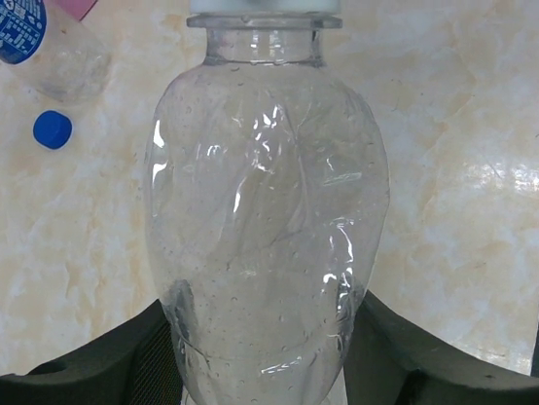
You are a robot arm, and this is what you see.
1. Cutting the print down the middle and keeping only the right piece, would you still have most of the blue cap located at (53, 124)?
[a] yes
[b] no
b
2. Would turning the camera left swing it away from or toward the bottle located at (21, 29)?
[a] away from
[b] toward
b
